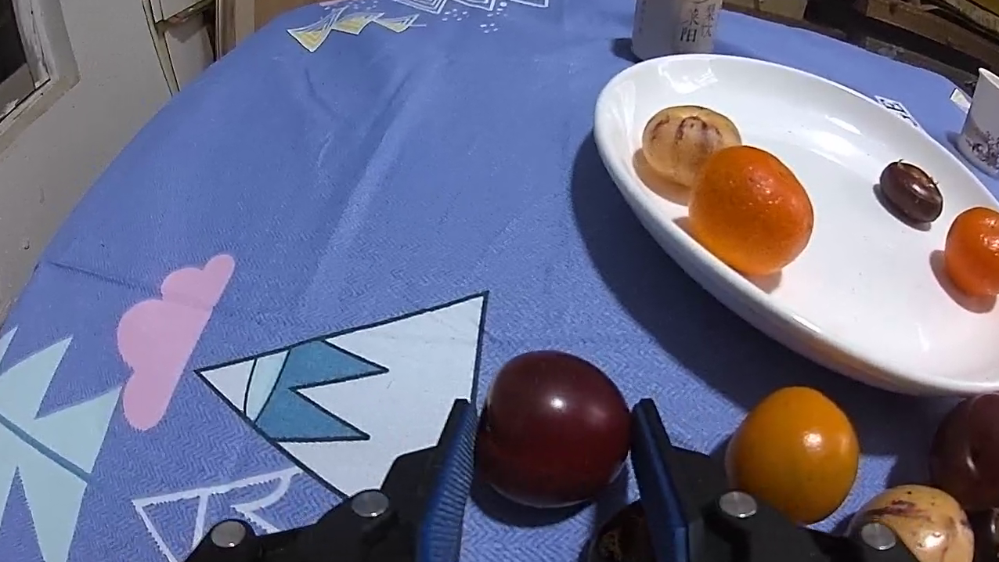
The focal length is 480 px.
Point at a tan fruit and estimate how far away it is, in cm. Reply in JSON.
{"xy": [689, 142], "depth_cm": 18.2}
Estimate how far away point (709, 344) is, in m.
0.16
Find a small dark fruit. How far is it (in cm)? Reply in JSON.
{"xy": [910, 192], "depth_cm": 20.6}
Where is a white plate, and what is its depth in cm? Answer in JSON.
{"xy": [857, 321], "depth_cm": 16.3}
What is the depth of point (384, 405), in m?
0.14
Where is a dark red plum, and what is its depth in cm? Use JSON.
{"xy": [552, 438], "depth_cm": 10.4}
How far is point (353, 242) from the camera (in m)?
0.19
